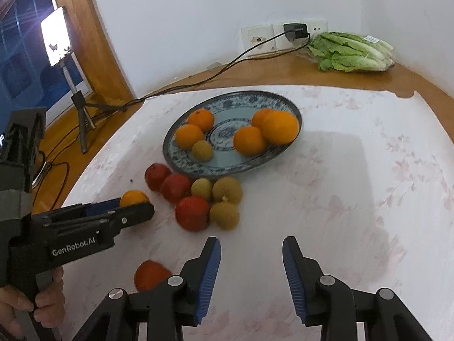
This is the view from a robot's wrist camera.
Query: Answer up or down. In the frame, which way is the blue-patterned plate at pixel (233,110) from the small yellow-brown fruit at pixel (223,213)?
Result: up
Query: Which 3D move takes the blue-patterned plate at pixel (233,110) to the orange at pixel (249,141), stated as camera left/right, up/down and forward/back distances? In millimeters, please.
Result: 26 millimeters to the right / 70 millimeters down / 87 millimeters back
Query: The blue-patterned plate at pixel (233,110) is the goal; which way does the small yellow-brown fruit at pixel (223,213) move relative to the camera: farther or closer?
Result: farther
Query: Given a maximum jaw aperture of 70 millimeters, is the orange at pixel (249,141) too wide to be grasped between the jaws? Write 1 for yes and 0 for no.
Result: 0
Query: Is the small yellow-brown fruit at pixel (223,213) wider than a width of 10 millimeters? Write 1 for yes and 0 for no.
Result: 1
